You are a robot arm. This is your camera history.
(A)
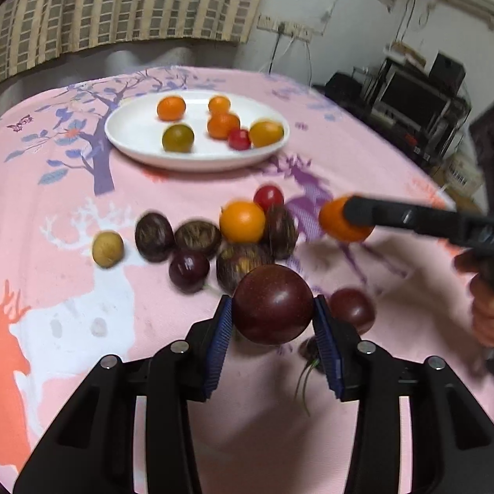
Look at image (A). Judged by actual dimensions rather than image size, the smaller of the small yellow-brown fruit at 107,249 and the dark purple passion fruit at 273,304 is the small yellow-brown fruit.
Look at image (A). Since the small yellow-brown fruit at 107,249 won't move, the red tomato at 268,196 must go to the left in the image to meet it.
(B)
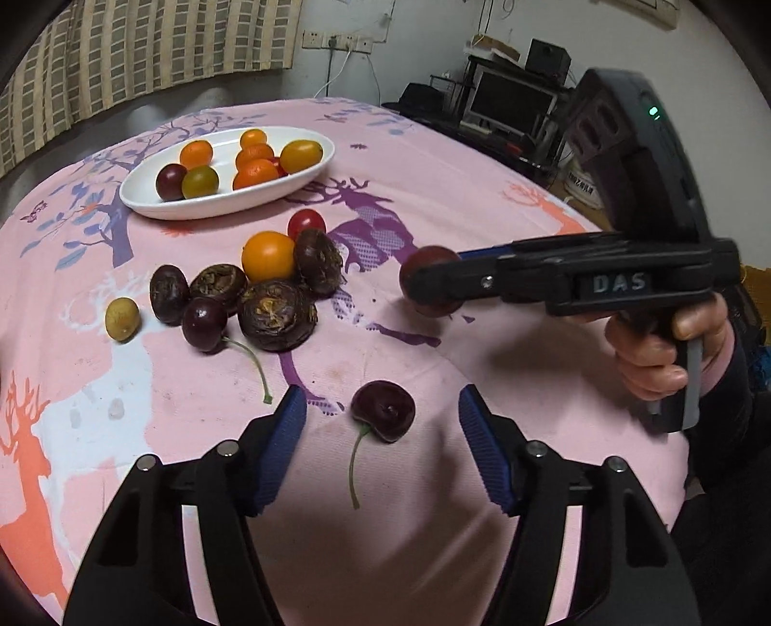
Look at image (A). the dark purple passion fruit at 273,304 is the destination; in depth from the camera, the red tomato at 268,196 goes closer
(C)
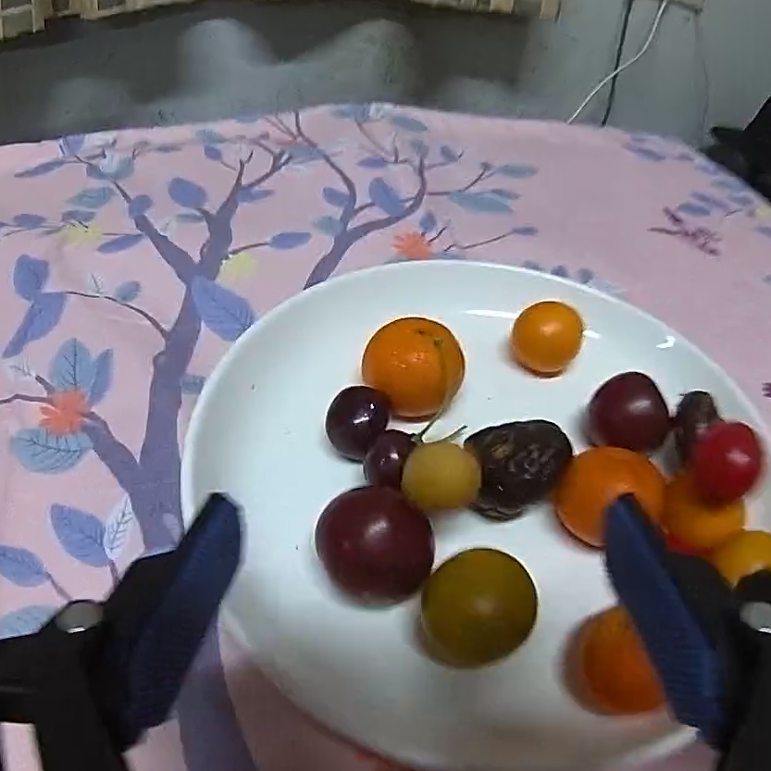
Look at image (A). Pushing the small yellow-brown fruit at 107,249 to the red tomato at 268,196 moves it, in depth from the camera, farther
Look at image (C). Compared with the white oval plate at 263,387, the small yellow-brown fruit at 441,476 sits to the right in the photo.
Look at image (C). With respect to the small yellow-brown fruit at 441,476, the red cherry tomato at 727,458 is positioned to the right in the frame.
